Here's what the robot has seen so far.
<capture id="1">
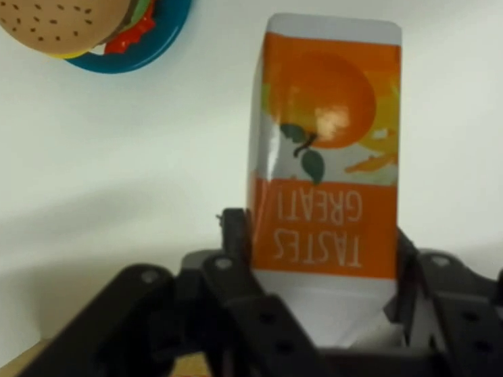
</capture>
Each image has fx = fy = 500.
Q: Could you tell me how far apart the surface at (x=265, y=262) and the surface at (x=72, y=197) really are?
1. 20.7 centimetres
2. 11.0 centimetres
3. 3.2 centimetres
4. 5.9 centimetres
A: 1
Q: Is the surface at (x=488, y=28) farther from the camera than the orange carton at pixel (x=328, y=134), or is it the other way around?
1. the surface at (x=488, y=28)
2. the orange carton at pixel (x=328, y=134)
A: 1
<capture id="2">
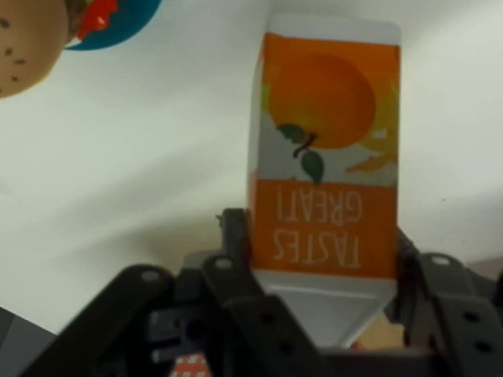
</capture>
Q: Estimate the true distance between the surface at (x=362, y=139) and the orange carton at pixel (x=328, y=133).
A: 0.9 centimetres
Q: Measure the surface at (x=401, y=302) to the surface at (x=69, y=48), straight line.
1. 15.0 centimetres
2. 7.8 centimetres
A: 1
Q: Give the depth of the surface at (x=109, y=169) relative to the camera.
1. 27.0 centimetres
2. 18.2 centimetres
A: 1
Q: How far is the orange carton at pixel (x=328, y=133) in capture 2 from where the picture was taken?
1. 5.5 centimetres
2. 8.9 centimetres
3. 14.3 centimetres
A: 3
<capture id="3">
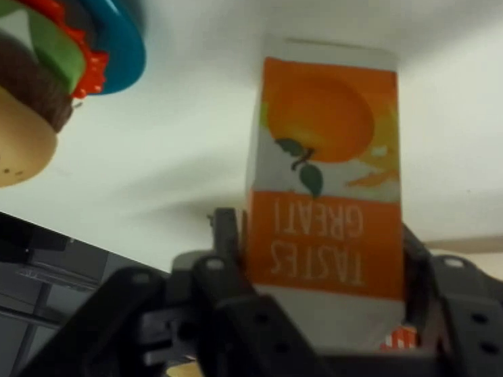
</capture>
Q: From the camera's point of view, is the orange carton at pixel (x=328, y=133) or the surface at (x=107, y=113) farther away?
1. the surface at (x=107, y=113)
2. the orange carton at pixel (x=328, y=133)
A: 1
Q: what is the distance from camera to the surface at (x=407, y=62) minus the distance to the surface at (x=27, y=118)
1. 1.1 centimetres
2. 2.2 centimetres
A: 2
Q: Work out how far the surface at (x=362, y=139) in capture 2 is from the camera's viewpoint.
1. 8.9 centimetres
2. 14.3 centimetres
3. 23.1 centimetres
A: 2
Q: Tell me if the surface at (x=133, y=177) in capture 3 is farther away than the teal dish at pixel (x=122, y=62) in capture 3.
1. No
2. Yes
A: 2
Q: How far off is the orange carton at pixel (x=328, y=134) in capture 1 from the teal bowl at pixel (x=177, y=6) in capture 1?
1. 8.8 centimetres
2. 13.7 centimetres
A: 2
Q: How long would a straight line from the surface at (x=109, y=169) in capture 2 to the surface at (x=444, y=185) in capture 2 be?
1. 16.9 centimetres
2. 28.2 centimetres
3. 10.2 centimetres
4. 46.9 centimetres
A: 1
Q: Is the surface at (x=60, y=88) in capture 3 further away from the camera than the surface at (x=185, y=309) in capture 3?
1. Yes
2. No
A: 1
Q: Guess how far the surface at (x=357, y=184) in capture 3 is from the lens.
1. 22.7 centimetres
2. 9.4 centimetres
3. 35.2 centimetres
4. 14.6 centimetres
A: 4
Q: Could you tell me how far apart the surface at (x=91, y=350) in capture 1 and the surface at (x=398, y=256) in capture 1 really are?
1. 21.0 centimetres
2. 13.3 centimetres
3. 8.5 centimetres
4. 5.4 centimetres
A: 3
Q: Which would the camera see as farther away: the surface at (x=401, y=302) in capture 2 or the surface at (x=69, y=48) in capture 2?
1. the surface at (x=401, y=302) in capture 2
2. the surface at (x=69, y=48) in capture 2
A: 2
